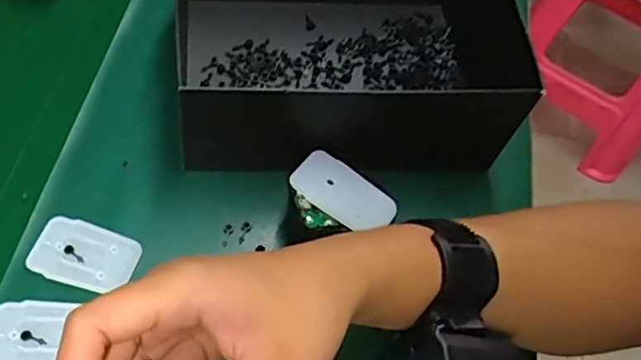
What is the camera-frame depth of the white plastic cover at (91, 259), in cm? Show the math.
Opposite edges: (38, 237), (132, 274)
Real size across the view: about 6.7 cm
Size in pixels = sqrt((132 - 38)^2 + (274 - 237)^2) = 101 px
Focal length: about 600 px
Distance from the camera = focal length * real size / size in pixels = 600 * 6.7 / 101 = 39.8 cm
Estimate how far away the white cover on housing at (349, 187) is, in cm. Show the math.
Opposite edges: (300, 163), (387, 225)
Real size across the view: about 7.0 cm
Size in pixels = sqrt((387 - 300)^2 + (225 - 163)^2) = 107 px
Distance from the camera = focal length * real size / size in pixels = 600 * 7.0 / 107 = 39.3 cm
